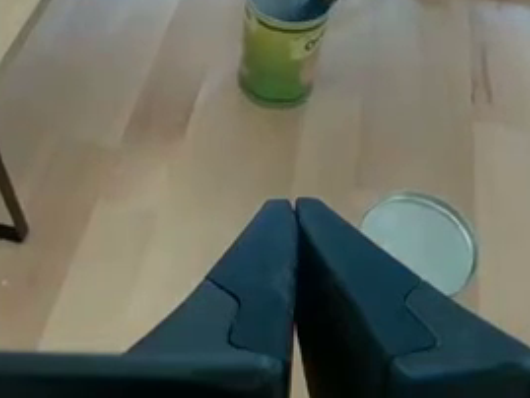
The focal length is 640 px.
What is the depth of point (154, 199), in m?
0.48
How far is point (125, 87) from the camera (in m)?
0.55
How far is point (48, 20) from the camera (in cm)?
59.8
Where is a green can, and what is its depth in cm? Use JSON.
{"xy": [286, 12], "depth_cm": 48.6}
